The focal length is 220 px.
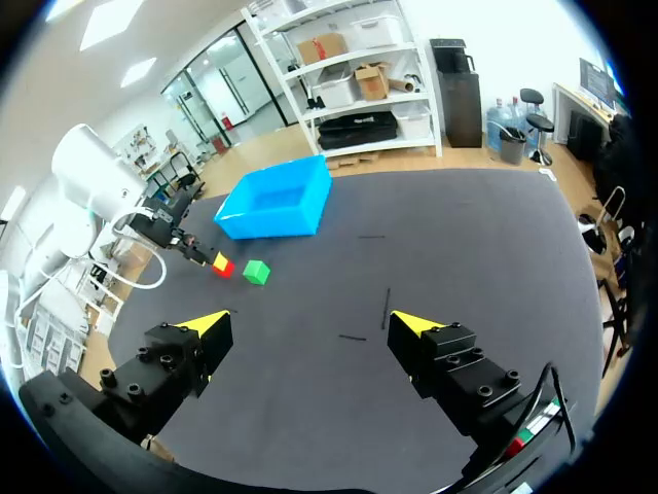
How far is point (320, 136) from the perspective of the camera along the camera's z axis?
6.188 ft

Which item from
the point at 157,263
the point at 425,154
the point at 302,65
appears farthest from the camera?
the point at 425,154

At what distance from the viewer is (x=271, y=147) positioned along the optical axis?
2900 mm

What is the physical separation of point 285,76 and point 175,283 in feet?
5.612

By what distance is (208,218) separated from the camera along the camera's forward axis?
0.616 meters

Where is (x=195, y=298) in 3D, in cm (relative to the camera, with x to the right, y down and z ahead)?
(-26.1, 12.5, 40.3)

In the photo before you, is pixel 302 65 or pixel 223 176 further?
pixel 223 176

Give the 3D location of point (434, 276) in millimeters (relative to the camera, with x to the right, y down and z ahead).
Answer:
(156, 48, 259)

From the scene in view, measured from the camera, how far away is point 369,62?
1.347m

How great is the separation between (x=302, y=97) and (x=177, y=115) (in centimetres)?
296.2

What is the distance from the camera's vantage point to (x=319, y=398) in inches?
8.28

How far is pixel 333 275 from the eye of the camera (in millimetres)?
326

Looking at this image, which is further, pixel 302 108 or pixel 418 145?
pixel 302 108

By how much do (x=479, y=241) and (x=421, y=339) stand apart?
0.272m

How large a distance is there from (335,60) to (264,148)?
6.638 ft

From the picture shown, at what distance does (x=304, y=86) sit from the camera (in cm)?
256.7

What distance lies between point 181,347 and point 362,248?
0.995 feet

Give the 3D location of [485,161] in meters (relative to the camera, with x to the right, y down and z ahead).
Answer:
(1.352, -0.639, 1.279)

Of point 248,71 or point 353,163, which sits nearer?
point 353,163

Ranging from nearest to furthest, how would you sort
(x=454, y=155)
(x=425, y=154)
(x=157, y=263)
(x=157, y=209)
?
1. (x=157, y=209)
2. (x=157, y=263)
3. (x=454, y=155)
4. (x=425, y=154)

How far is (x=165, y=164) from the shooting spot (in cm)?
319.0

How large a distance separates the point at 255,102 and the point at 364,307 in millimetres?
4118

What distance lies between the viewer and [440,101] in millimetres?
1444
